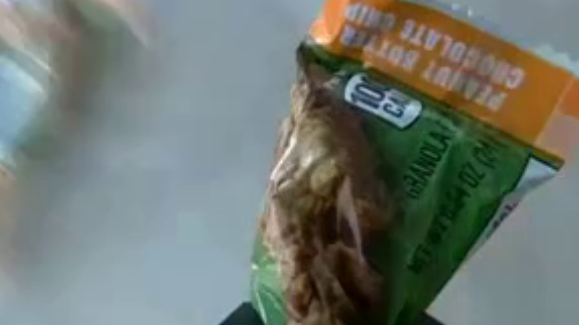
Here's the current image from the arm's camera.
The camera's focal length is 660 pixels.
Camera-to-pixel (x=285, y=231) range?
A. 16 centimeters
B. 9 centimeters
B
Estimate the camera's range to pixel (x=13, y=53).
A. 32 centimeters
B. 17 centimeters
A
Looking at this photo, what's the depth of pixel (x=101, y=25)?
A. 30 centimeters
B. 17 centimeters
A
